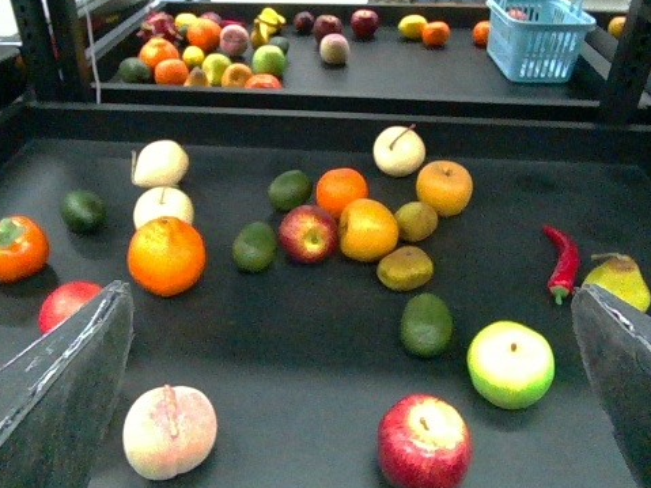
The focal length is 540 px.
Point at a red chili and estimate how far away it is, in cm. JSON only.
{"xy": [561, 258], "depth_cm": 73.1}
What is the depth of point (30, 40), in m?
1.037
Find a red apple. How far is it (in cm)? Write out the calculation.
Pixel: (423, 445)
Opposite edges: (378, 447), (472, 447)
Span in pixels = 472 - 378 = 94 px
Real span ~ 8.1 cm
Depth = focal length * real span / span in pixels = 540 * 8.1 / 94 = 46.5 cm
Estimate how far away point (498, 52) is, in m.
1.443
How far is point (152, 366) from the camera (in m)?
0.603
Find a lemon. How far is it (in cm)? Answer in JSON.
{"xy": [413, 27], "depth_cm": 164.8}
